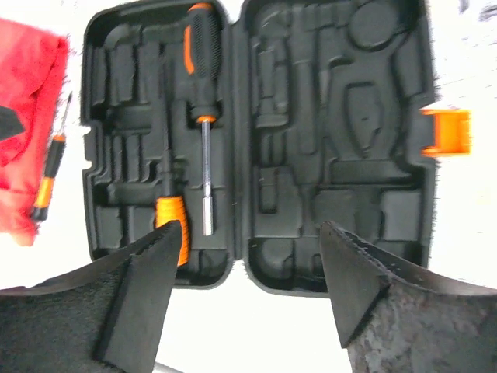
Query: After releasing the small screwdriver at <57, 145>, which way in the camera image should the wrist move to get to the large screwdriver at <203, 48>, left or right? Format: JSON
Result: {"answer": "right"}
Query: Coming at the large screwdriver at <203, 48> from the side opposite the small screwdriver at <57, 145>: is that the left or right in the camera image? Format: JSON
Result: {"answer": "right"}
